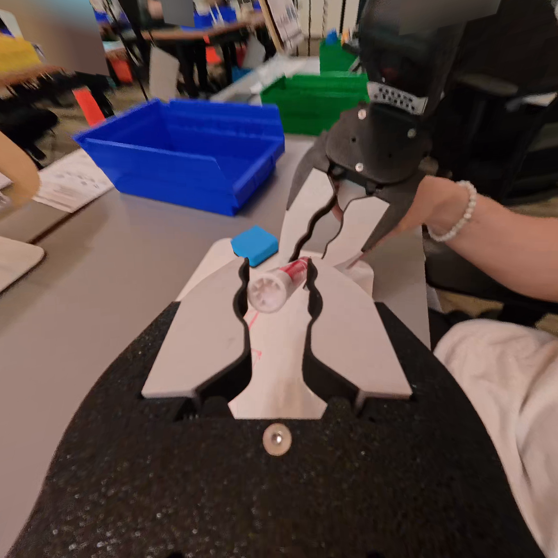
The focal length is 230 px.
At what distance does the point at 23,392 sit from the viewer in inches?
9.24

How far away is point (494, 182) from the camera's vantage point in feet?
2.92

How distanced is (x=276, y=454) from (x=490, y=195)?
1284 millimetres

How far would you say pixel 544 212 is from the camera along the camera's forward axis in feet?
5.03

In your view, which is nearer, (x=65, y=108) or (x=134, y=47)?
(x=134, y=47)

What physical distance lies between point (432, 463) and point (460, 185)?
0.27m

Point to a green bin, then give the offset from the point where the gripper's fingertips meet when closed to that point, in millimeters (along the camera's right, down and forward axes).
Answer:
[314, 99], offset (92, -453, 463)

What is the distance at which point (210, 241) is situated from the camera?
1.186 ft

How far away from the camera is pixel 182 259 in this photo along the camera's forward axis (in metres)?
0.34

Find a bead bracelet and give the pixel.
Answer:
(468, 214)

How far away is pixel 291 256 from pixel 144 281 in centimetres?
22.9

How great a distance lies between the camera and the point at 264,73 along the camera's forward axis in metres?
1.16

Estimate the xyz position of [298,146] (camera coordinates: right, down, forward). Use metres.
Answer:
(0.047, -0.312, 0.551)

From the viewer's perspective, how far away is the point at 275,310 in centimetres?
11.4

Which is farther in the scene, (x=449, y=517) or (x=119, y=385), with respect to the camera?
(x=119, y=385)

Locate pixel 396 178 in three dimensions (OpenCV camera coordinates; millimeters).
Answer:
(87, -74, 173)

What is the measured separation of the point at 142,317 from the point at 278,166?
0.40 metres

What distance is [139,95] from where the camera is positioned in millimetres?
3582

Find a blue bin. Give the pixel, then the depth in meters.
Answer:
(181, 157), 0.324 meters

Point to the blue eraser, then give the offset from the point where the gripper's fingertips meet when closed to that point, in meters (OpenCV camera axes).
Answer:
(255, 245), offset (-0.031, -0.035, 0.172)
